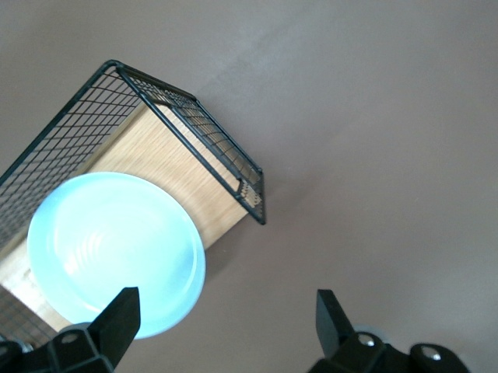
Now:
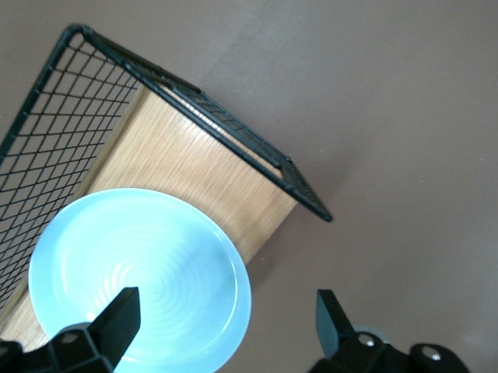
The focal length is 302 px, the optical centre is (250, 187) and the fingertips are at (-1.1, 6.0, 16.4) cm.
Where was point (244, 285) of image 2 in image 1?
[200, 266]
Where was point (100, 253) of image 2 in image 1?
[89, 221]
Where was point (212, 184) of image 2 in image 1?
[190, 182]
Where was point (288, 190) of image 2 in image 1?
[239, 201]
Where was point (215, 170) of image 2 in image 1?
[194, 172]
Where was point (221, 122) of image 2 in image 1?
[203, 137]
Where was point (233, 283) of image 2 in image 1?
[192, 262]
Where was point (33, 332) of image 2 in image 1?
[19, 277]
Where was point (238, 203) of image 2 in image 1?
[207, 200]
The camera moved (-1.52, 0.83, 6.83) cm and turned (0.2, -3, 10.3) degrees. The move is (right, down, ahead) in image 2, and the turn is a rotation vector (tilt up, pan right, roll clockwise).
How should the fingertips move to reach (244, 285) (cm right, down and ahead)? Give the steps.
In image 1: (200, 266)
Lens distortion: small
Without the rotation = (200, 266) rotated by (-0.2, 3, -10.3) degrees = (231, 273)
Shift in x = 231 - 244 = -13 px
Pixels from centre = 231 - 250 = -19 px
Depth = (focal length * move right - pixels from centre * move ahead) / shift = (302 * (-1.52) - (-19) * 6.83) / (-13) = (-459.04 - (-129.77)) / (-13) = -329.27 / (-13) = 25.3 cm
Right of the camera = (x - centre x) * depth / focal length = (244 - 250) * 25.3 / 302 = -0.5 cm
Down from the camera = (y - centre y) * depth / focal length = (285 - 187) * 25.3 / 302 = 8.2 cm
Offset = (right, down, depth) - fingertips = (-0.5, 8.2, 25.3) - (-1.1, 6.0, 16.4) = (0.6, 2.2, 8.9) cm
If I closed now, would that point be between the fingertips? no
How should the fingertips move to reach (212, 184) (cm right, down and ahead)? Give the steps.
In image 1: (190, 182)
Lens distortion: small
Without the rotation = (190, 182) rotated by (-0.2, 3, -10.3) degrees = (206, 192)
Shift in y = 192 - 184 = 8 px, too small to triangulate
Depth ≈ 24.5 cm
Right of the camera = (x - centre x) * depth / focal length = (212 - 250) * 24.5 / 302 = -3.1 cm
Down from the camera = (y - centre y) * depth / focal length = (184 - 187) * 24.5 / 302 = -0.2 cm
Offset = (right, down, depth) - fingertips = (-3.1, -0.2, 24.5) - (-1.1, 6.0, 16.4) = (-2.0, -6.2, 8.1) cm
If I closed now, would that point be between the fingertips? no
